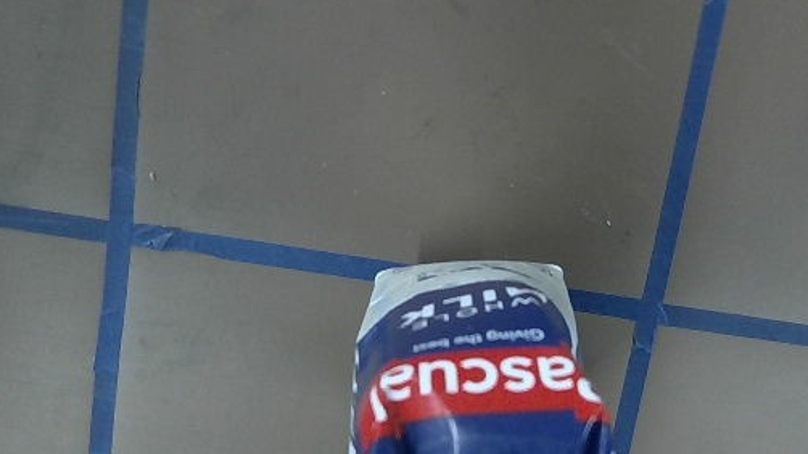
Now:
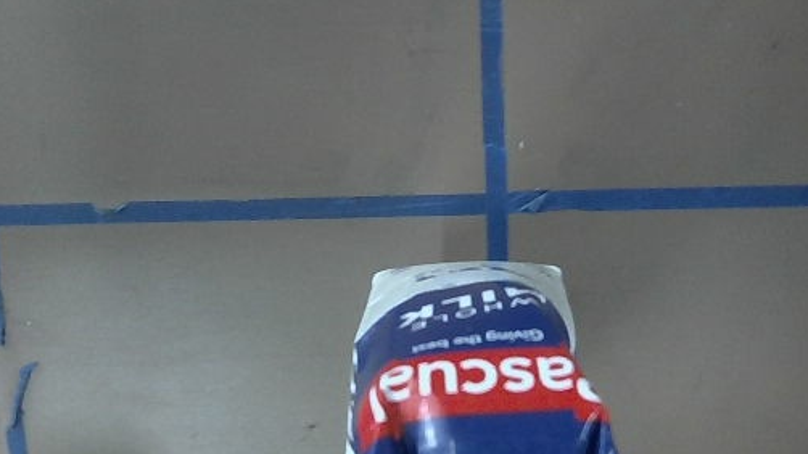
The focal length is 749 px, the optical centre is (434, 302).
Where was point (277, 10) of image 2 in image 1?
out of view
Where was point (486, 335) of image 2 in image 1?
moved
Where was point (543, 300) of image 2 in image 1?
moved
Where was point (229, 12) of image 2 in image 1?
out of view
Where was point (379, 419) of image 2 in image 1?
moved
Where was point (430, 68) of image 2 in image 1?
[61, 75]
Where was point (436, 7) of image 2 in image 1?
[74, 11]
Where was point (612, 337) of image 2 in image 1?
[234, 393]
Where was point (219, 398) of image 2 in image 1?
out of view
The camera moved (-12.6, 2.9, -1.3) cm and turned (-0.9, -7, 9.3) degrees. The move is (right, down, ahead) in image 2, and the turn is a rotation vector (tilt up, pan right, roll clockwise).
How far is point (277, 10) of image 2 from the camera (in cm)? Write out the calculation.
Match in image 1: out of view, so can't triangulate
Estimated depth ~ 33.1 cm
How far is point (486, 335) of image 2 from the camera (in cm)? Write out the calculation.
Match in image 1: it moved, so can't triangulate
Estimated depth ~ 16.3 cm
